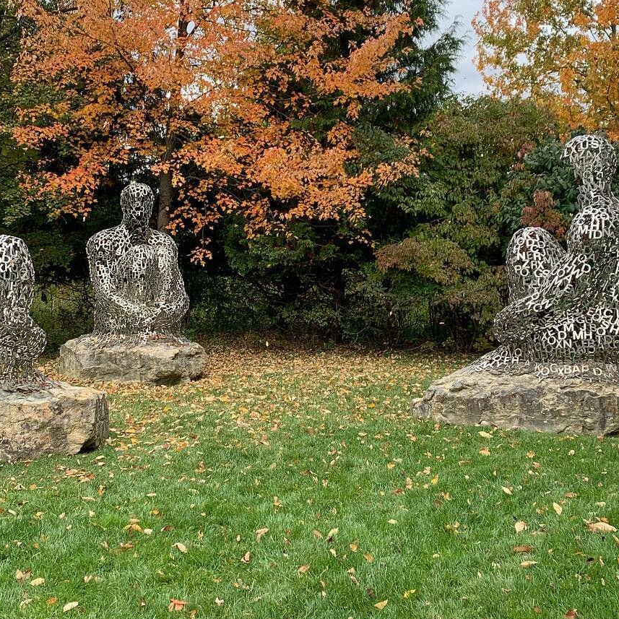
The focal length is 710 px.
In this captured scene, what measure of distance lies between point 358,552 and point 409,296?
28.5ft

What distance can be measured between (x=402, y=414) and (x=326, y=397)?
1306 millimetres

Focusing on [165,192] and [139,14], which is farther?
[165,192]

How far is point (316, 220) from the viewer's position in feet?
45.7

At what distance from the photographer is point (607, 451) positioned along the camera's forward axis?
20.4 feet

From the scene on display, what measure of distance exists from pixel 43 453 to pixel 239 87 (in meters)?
7.71

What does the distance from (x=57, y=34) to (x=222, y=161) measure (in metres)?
3.45

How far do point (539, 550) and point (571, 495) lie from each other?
0.97 m

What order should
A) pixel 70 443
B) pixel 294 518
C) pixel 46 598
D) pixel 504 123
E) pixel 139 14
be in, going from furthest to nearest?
1. pixel 504 123
2. pixel 139 14
3. pixel 70 443
4. pixel 294 518
5. pixel 46 598

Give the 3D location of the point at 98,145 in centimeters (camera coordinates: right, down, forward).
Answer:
(-376, -292, 1215)

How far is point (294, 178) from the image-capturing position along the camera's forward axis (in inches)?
440

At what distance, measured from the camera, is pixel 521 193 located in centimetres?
1225

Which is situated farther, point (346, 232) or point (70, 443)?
point (346, 232)

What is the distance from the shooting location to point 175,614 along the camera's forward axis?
3.57m

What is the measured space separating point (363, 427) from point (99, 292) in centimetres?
503

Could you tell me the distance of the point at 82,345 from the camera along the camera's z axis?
33.6 feet

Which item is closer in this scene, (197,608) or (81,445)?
(197,608)

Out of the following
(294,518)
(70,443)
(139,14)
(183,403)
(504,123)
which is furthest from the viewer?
(504,123)

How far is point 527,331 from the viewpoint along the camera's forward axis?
7.52 meters

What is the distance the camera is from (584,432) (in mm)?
6892

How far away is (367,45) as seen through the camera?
37.7 feet

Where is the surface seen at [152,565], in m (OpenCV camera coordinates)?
(-0.89, 1.43, 4.08)

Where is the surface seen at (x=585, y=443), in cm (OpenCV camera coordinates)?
(240, 115, 655)
